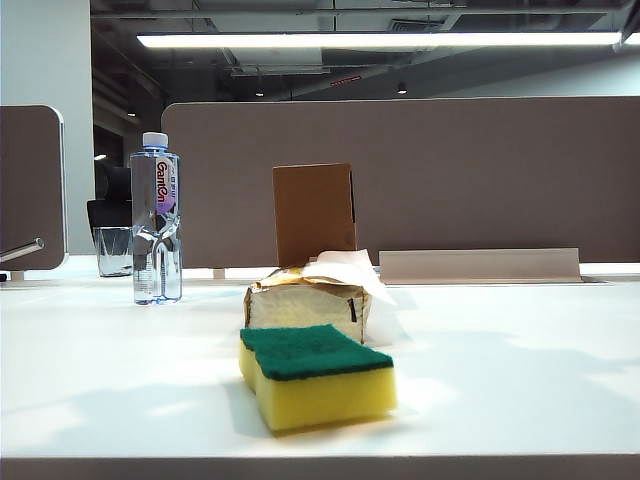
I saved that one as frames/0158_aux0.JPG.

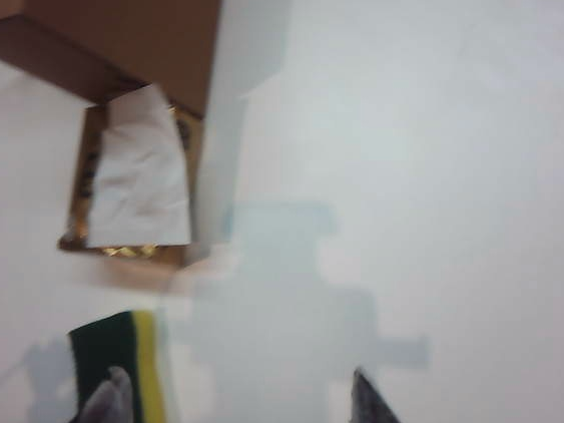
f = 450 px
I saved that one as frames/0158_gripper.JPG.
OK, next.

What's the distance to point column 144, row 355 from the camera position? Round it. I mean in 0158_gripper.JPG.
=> 38 cm
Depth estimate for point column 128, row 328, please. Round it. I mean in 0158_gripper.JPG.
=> 38 cm
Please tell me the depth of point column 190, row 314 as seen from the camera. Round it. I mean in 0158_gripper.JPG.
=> 39 cm
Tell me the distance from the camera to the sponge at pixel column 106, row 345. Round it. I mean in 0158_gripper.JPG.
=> 39 cm
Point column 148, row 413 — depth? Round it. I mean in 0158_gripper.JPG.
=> 36 cm
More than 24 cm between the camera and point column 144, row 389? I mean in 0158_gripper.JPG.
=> yes
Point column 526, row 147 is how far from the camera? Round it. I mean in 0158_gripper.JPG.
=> 30 cm
